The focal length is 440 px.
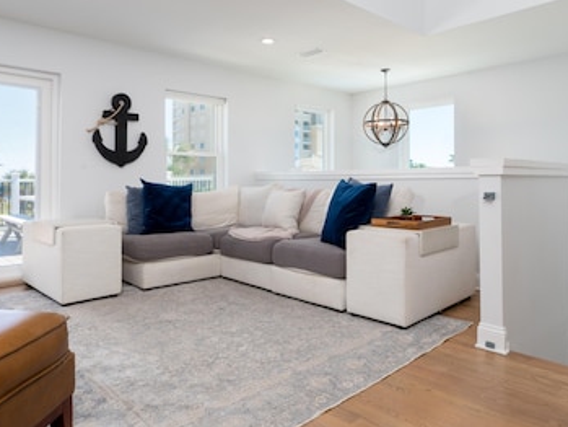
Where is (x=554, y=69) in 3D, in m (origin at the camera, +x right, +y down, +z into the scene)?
(3.11, -1.67, 4.87)

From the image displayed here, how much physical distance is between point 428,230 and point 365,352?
1.00m

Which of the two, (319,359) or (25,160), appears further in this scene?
(25,160)

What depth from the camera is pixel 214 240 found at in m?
4.42

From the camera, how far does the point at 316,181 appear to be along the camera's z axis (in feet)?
16.7

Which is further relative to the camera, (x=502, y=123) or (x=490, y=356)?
(x=502, y=123)

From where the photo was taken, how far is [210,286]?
13.3 feet

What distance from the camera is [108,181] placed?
4701mm

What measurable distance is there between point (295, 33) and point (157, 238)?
2390 mm

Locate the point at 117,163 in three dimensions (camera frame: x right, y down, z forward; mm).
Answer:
(-1800, -554, 4722)

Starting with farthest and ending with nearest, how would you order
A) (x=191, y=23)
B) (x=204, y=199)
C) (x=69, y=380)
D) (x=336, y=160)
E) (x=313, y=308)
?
(x=336, y=160) > (x=204, y=199) > (x=191, y=23) > (x=313, y=308) > (x=69, y=380)

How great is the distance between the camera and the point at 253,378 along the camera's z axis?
7.26 ft

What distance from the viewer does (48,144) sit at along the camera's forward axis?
435 cm

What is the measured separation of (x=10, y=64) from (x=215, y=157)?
248 centimetres

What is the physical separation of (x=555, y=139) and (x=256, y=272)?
375 centimetres

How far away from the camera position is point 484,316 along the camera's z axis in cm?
261

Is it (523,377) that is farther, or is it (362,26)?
(362,26)

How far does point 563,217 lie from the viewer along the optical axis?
3374 millimetres

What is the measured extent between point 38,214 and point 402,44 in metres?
4.15

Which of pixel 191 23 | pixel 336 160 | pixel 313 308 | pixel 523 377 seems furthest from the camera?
pixel 336 160

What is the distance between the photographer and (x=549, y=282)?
3177 mm

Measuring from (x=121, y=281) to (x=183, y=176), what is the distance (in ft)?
6.48

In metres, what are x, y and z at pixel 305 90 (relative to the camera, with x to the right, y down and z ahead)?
(0.33, -1.90, 6.53)
